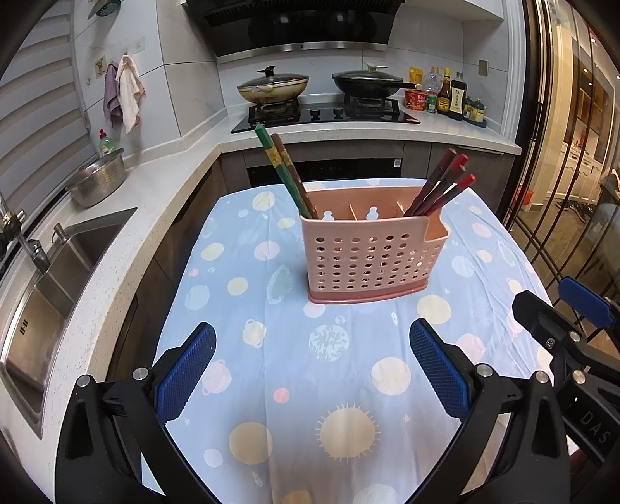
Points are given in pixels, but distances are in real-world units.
How far does pixel [309, 143] sit from pixel [326, 429]? about 80.0 cm
Is pixel [232, 274] less than 72 cm out from the lens? yep
Looking at this photo, is pixel [244, 120] farther from the camera than pixel [326, 429]? yep
Estimate the distance between the camera and pixel [435, 374]. about 7.9 cm
Estimate the distance between the camera and pixel [398, 234]. about 24.5 cm
Distance of pixel [309, 143] from camera < 40 cm? nope
Tell me if pixel [388, 120] is nearer to the camera than 100 cm. yep
